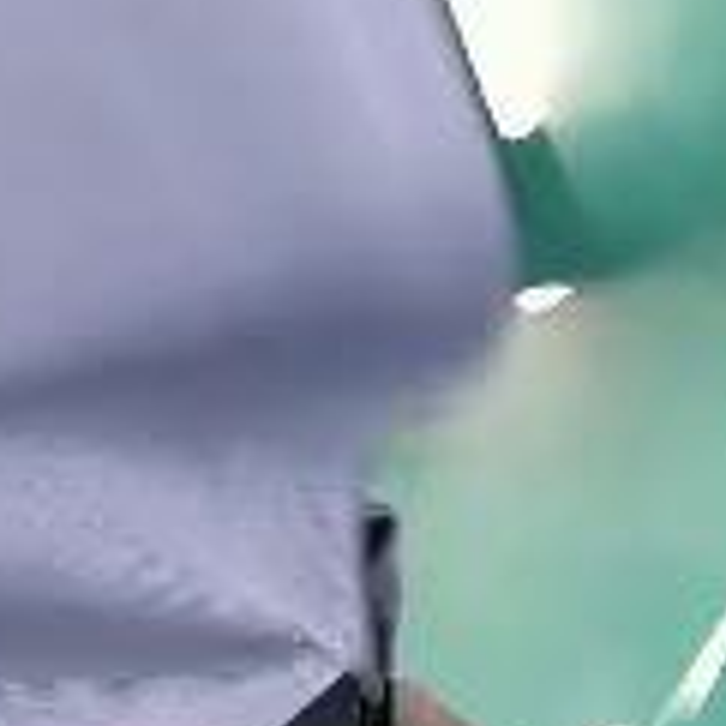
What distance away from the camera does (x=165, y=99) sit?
239 mm

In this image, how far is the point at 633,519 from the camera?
0.849ft

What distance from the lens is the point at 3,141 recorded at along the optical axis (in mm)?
252

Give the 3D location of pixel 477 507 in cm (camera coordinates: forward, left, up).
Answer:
(27.0, -2.2, -2.8)

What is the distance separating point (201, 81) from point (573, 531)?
10.8 cm

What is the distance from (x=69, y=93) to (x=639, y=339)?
0.108 metres

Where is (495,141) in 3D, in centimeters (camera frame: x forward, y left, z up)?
(23.2, -2.1, 3.6)

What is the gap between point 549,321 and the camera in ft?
0.805

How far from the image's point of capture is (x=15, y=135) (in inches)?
9.84

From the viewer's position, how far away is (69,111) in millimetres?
245

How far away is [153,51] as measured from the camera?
23.5 cm

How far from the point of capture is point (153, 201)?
0.248 meters

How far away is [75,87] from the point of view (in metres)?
0.242

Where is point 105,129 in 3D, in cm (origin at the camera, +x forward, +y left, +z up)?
(24.4, 4.5, 4.1)

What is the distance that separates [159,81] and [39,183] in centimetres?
3.3
